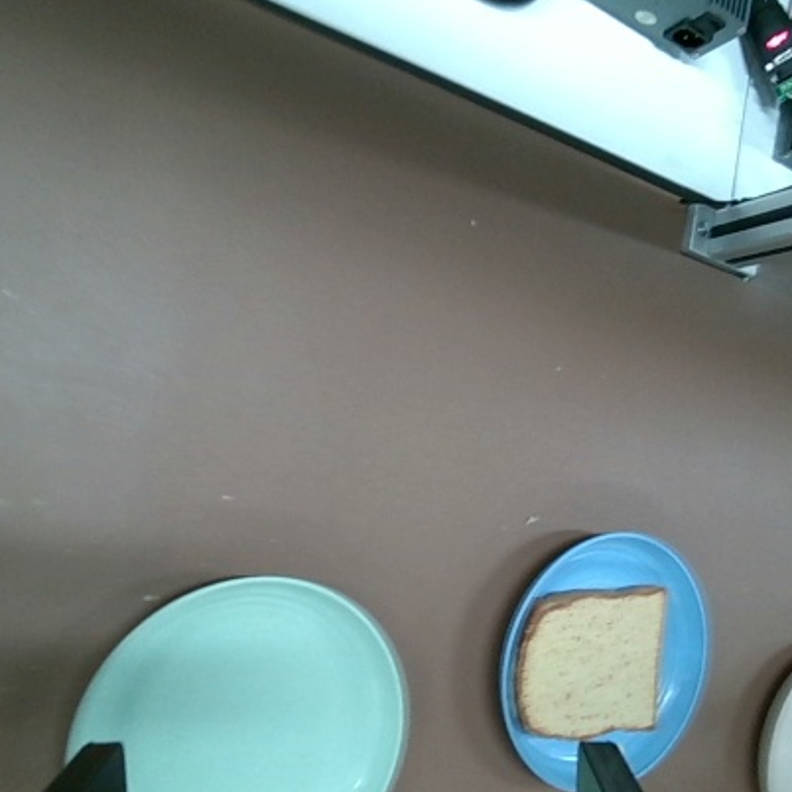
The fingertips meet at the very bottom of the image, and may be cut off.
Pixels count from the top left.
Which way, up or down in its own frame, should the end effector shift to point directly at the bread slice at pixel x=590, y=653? Move down.
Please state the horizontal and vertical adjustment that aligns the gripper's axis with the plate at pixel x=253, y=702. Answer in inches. Shift 3.2 inches to the left and 4.3 inches down.
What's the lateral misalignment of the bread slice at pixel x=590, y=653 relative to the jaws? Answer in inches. I'd say 5.9 inches to the right.
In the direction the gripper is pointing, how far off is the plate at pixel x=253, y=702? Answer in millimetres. About 297 millimetres along the axis.
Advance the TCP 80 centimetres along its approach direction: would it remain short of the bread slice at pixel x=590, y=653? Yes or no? No
